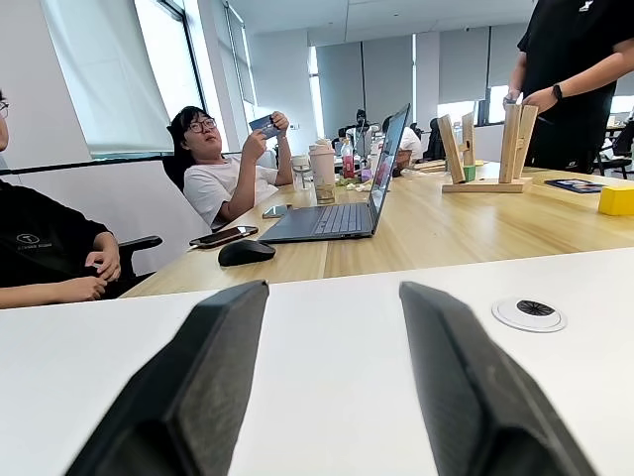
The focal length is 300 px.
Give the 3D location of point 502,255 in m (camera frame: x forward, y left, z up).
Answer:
(0.382, -0.227, 0.004)

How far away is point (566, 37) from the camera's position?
3.226 ft

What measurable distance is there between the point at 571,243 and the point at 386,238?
244 mm

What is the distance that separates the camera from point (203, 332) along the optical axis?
0.216 feet

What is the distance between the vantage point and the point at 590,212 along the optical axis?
0.505 meters

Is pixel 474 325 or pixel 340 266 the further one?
pixel 340 266

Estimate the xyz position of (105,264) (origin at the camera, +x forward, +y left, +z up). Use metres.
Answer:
(0.866, 0.629, -0.017)

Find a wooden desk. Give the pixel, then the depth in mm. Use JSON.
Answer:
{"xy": [475, 213], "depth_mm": 580}

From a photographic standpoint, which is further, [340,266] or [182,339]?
[340,266]

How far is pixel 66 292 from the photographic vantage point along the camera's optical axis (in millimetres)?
775

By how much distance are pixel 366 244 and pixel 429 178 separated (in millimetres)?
735

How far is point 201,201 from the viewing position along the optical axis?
1059mm

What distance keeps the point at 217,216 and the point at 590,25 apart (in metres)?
1.362

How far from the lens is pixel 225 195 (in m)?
1.070

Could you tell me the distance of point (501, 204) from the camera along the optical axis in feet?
2.013

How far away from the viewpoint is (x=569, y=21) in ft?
3.171

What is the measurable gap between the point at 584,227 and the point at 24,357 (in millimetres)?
698

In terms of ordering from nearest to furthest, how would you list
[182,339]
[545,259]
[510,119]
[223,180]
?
[182,339]
[545,259]
[510,119]
[223,180]
